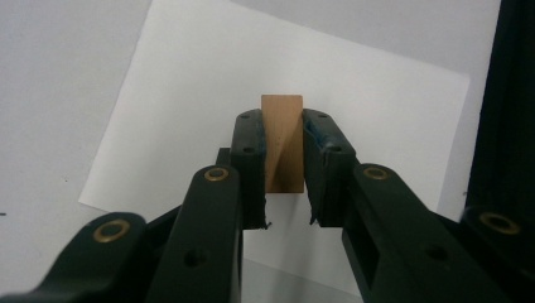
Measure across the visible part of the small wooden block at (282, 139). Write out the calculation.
Actual size ≈ 3.6 cm
Edge pixels: (281, 94), (284, 192)
Size in the image = √((284 - 281)² + (192 - 94)²) = 98 px
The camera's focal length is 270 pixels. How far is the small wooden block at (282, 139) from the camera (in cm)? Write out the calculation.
Distance from the camera = focal length · actual size / size in the image = 270 · 3.6 / 98 = 9.9 cm
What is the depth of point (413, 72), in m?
0.122
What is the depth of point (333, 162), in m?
0.080
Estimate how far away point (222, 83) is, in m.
0.124
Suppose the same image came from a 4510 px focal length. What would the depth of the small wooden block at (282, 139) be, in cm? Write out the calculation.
Distance from the camera = focal length · actual size / size in the image = 4510 · 3.6 / 98 = 165.7 cm
